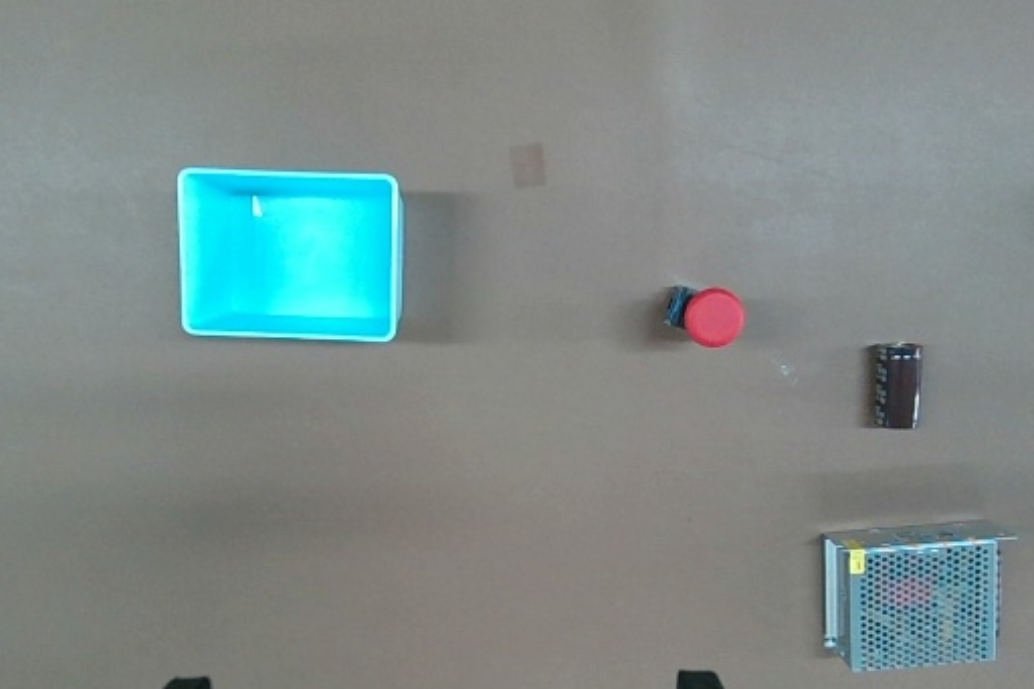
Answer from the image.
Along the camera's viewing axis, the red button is 0.508 metres out.
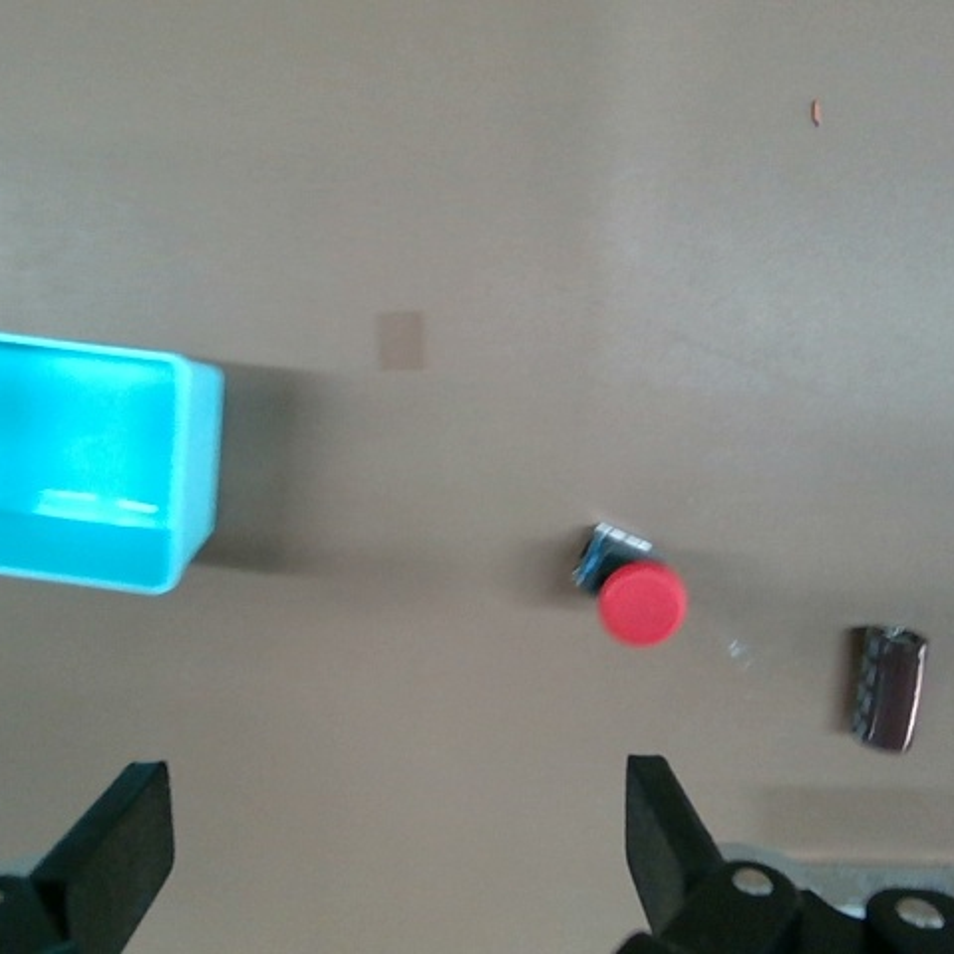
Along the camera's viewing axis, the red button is 0.339 metres out.
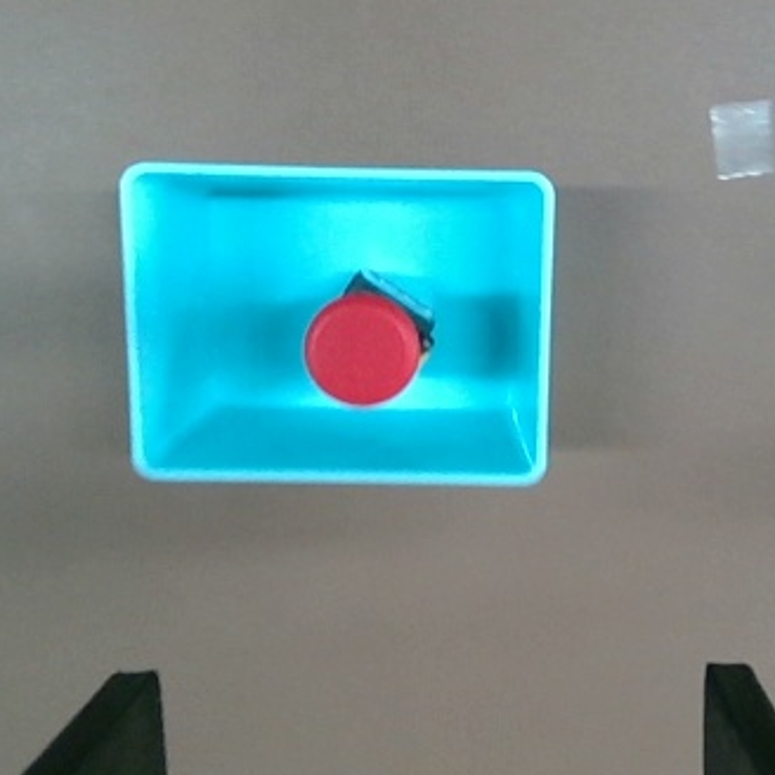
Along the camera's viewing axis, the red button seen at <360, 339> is 0.302 metres out.
